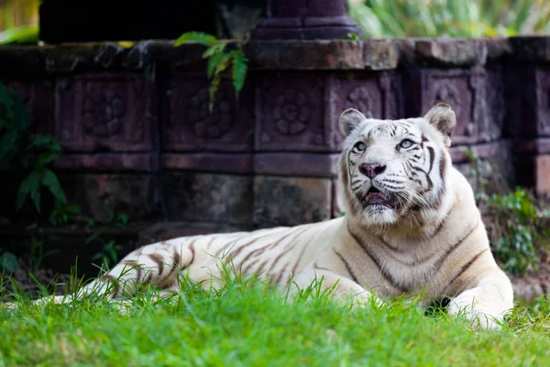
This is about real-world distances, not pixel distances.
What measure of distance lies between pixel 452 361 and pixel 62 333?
5.30ft

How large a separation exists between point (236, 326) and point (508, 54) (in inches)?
354

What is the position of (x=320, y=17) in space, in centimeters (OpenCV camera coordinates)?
(35, -128, 1286)

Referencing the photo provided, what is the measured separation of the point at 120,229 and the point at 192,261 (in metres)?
2.84

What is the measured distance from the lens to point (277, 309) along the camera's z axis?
22.8 feet

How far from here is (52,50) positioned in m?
13.6

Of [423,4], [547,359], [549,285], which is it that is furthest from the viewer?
[423,4]

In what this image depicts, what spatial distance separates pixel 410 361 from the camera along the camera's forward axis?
6.40 metres

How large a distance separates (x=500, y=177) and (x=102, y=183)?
3.74 m

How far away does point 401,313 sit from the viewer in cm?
766

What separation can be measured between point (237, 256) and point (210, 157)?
2629 millimetres

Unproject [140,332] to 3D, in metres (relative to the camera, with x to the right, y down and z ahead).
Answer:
(-0.53, 0.59, 6.58)

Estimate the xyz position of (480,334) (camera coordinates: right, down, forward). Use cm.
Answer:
(95, 69, 765)

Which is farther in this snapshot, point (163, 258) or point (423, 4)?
point (423, 4)

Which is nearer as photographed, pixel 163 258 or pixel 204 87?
pixel 163 258

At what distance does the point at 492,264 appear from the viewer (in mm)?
9383

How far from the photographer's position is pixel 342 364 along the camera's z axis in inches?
233

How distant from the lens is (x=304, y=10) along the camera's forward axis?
1291cm

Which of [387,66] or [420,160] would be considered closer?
[420,160]

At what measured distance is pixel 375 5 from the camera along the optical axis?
3681 centimetres

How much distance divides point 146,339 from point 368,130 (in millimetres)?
3213

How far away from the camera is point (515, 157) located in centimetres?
1562

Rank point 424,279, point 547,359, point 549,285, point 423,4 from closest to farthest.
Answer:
point 547,359, point 424,279, point 549,285, point 423,4
